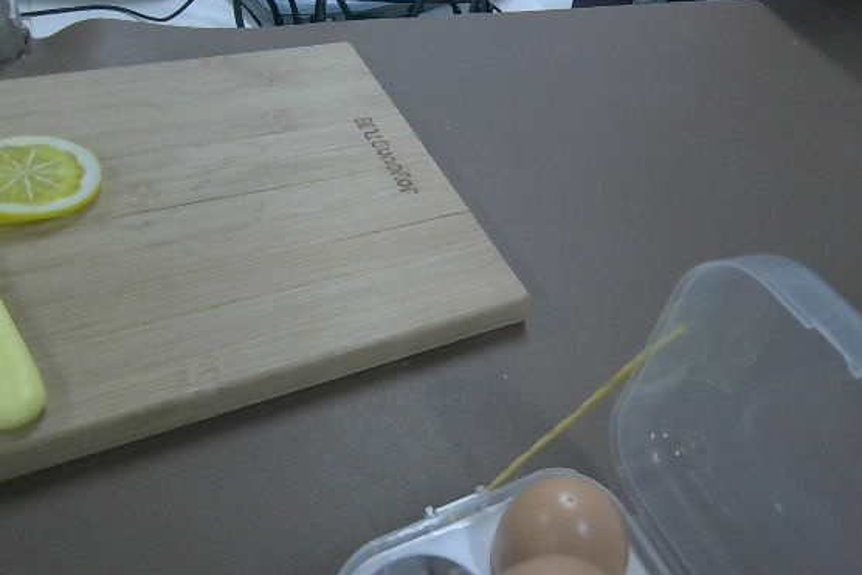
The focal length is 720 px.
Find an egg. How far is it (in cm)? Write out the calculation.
Location: (563, 513)
Opposite edges: (497, 524), (624, 528)
Size in pixels = sqrt((624 - 497)^2 + (528 - 524)^2) = 127 px
True size ≈ 3.8 cm
Distance from the camera = focal length * true size / size in pixels = 720 * 3.8 / 127 = 21.5 cm
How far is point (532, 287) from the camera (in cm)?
35.8
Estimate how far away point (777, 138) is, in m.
0.494
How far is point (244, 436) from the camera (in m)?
0.277
